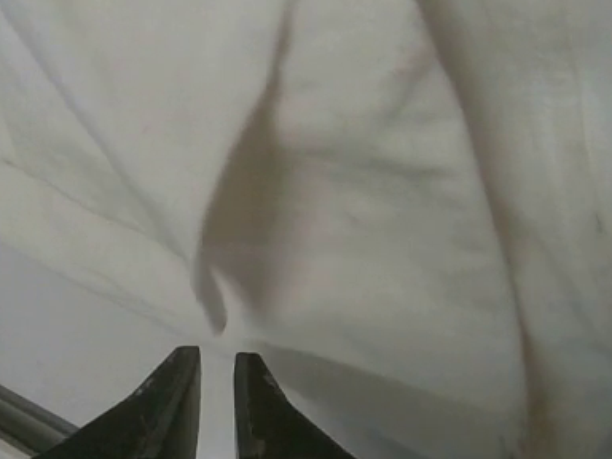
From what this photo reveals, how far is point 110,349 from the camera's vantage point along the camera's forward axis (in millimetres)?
223

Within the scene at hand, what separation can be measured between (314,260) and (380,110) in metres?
0.044

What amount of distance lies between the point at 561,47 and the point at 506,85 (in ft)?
0.036

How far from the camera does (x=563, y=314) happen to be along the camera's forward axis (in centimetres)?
12.8

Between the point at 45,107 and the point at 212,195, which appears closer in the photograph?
the point at 212,195

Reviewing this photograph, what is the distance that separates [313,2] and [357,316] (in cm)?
7.1

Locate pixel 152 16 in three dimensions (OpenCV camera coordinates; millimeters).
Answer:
(-41, -56, 168)

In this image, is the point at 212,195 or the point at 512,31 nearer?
the point at 512,31

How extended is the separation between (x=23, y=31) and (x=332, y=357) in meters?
0.143

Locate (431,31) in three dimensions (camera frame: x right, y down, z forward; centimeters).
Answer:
(2.4, -3.9, 13.1)

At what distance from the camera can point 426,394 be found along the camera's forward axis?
145 mm

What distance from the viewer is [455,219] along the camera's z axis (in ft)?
0.432

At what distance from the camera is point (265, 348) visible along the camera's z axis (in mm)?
174

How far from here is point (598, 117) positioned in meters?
0.118

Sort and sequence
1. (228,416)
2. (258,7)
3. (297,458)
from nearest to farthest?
(297,458) → (258,7) → (228,416)

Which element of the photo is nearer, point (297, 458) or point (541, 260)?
point (297, 458)

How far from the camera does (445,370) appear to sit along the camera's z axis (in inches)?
5.54

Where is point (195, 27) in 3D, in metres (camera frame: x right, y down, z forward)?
(-0.028, -0.050, 0.160)

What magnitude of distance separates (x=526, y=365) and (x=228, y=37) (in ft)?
0.328

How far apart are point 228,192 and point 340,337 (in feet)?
0.156

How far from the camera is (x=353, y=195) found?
148mm

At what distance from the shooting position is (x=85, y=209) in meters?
0.208

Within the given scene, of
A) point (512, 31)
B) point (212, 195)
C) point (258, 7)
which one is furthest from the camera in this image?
point (212, 195)
